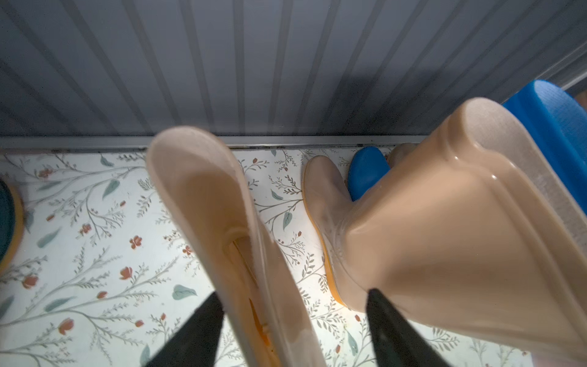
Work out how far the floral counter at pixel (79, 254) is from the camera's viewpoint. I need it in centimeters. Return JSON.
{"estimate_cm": 28.0}

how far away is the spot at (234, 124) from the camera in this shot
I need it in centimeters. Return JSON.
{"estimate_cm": 39.9}

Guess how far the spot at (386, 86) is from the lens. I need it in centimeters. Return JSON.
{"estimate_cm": 37.1}

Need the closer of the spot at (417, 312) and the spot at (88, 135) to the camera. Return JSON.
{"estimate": "spot at (417, 312)"}

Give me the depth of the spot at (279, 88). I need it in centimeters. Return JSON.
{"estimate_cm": 33.9}

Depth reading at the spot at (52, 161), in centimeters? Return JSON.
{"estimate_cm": 31.7}

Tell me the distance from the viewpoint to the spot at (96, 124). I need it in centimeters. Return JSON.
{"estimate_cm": 34.7}

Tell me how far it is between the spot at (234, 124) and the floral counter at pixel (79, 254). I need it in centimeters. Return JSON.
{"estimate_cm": 29.1}

